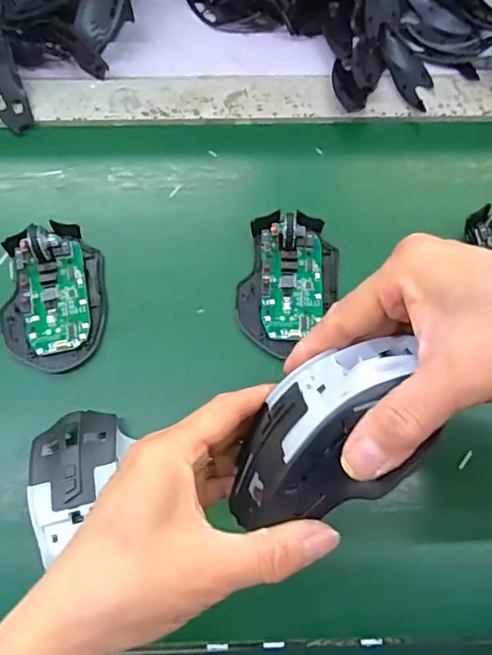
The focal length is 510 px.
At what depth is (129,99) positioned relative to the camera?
0.467 metres

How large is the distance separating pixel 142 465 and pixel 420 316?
0.124 metres

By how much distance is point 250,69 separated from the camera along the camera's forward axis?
477 mm

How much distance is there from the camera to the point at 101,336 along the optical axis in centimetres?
38.0

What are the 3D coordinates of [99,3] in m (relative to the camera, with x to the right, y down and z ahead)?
(-0.131, -0.291, 0.466)

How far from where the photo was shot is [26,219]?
1.388ft

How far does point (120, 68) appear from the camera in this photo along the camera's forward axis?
0.483m

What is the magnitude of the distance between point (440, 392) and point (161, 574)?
0.120 meters

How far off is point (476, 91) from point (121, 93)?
32.5 cm

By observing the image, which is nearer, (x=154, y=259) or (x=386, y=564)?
(x=386, y=564)

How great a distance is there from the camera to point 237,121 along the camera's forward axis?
0.460 metres

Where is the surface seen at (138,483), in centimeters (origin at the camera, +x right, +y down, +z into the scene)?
(-4.2, 6.1, 20.1)

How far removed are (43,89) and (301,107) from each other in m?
0.235

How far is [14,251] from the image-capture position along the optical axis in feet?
1.288

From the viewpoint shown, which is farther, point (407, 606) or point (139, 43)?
point (139, 43)

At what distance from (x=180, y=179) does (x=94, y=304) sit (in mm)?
129

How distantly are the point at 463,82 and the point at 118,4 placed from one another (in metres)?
0.322

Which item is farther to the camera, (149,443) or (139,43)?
(139,43)

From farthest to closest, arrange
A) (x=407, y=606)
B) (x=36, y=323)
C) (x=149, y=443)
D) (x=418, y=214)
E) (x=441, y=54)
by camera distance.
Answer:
(x=441, y=54) → (x=418, y=214) → (x=36, y=323) → (x=407, y=606) → (x=149, y=443)

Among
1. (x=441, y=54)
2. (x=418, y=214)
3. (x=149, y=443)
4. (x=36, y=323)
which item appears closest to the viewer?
(x=149, y=443)

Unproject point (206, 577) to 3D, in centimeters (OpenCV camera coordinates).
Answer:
(-1.4, 9.2, 18.8)

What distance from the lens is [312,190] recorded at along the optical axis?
0.434 meters

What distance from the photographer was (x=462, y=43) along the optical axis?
1.535ft
